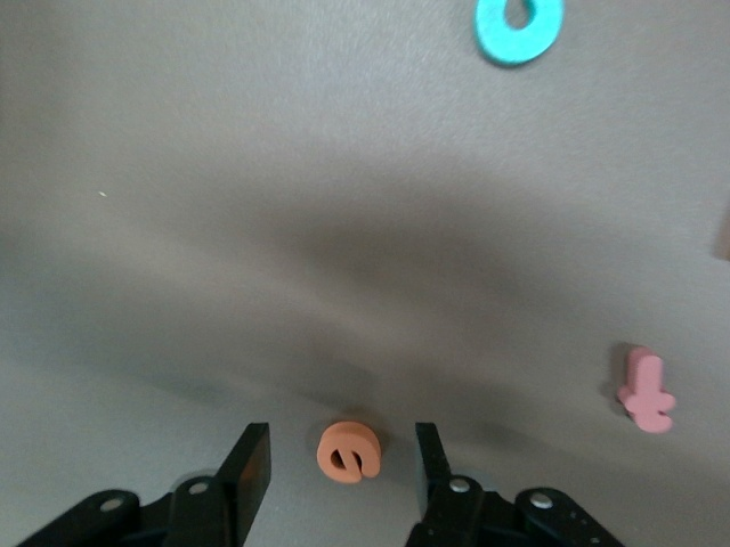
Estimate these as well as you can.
What is the range offset of the spot at pixel 197,470 behind the spot at pixel 277,293?
1.2 inches

Camera distance of the spot at pixel 343,357?
6.9 inches

Is it the spot at pixel 606,520 or the spot at pixel 493,133 that's farther from the camera?
the spot at pixel 606,520

What distance is the spot at pixel 465,495 from the camera at?
4.3 inches

At what distance from the camera does the spot at pixel 127,496 appear?
4.3 inches

